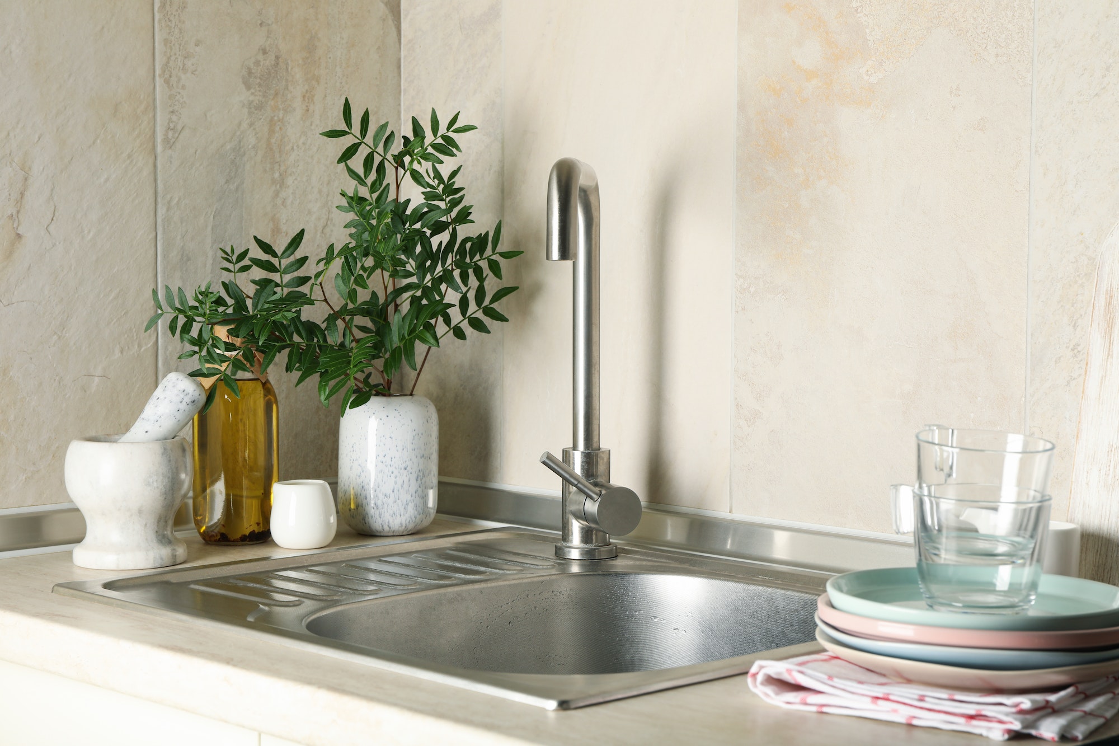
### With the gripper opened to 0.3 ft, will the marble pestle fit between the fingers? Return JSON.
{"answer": true}

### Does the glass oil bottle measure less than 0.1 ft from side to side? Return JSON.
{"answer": false}

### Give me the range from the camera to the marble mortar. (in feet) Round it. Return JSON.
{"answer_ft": 5}

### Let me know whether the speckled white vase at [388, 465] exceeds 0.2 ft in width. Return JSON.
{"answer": true}

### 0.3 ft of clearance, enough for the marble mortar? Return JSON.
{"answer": false}

